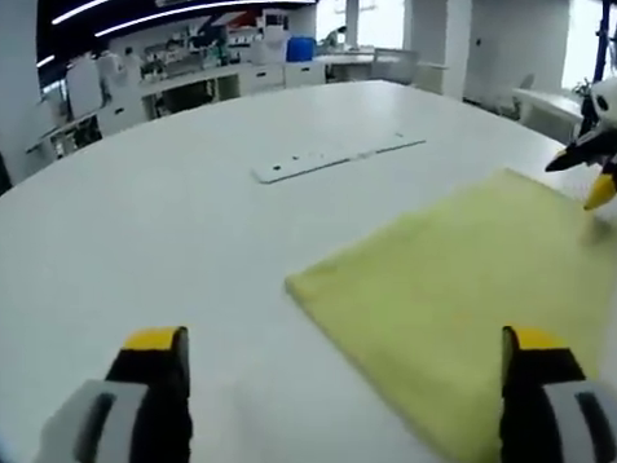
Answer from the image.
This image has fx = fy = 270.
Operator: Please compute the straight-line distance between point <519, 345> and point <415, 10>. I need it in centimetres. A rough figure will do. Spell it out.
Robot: Four hundred sixty-five centimetres
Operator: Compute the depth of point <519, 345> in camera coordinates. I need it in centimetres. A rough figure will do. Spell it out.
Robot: Seven centimetres
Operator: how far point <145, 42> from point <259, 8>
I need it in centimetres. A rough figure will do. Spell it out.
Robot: Two hundred sixty-five centimetres
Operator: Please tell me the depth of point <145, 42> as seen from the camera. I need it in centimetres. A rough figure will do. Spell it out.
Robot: Three hundred ninety-two centimetres
